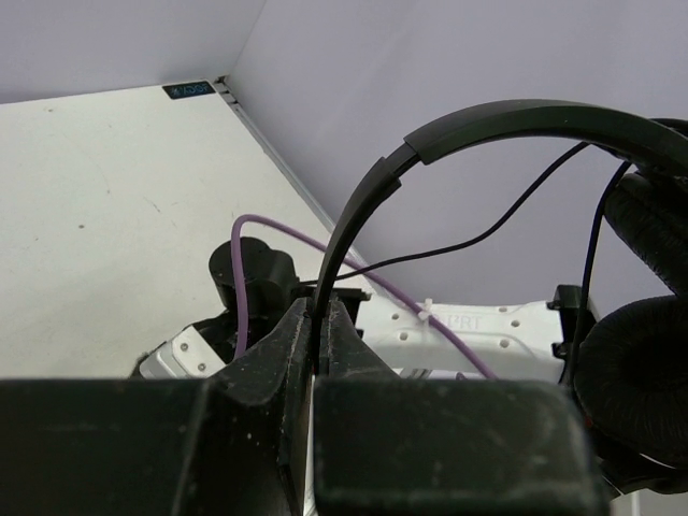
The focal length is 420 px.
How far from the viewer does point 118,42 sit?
649mm

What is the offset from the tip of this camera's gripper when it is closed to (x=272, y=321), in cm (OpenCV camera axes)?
(-5.5, 4.0, 25.1)

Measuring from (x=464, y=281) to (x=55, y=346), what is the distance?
0.665 metres

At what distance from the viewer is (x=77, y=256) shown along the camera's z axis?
558 millimetres

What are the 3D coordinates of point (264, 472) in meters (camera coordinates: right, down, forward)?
(-0.010, 0.031, 0.061)

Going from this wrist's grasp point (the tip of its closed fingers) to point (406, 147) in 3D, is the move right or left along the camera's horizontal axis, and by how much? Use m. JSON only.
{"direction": "right", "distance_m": 0.024}

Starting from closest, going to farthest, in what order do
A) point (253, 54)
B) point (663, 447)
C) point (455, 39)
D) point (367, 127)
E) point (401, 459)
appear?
point (401, 459)
point (663, 447)
point (455, 39)
point (367, 127)
point (253, 54)

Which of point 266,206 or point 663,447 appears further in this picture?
point 266,206

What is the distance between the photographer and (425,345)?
37.5 cm

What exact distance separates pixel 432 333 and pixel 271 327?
15.1cm

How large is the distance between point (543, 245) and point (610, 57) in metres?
0.287

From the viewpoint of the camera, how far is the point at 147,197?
0.658 metres

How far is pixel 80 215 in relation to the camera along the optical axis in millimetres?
583

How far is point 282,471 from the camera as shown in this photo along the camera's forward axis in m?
0.069

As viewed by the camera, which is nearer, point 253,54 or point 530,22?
point 530,22

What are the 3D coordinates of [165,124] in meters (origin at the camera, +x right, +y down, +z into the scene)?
(-0.304, -0.245, 0.745)

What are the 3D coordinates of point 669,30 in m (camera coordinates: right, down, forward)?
(0.408, -0.283, 0.513)

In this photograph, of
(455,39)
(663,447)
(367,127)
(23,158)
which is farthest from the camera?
(367,127)

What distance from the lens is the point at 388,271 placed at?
89.9cm

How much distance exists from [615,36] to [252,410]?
693mm

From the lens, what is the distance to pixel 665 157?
106 millimetres

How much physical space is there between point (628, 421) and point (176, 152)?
0.737 metres

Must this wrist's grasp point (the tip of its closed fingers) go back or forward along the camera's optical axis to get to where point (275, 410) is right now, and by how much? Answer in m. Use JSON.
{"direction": "back", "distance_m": 0.088}

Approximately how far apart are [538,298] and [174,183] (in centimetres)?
65.8

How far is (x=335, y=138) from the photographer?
2.738 ft

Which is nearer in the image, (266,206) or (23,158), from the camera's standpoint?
(23,158)

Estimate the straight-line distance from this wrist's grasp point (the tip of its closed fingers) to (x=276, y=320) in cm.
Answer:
25.6
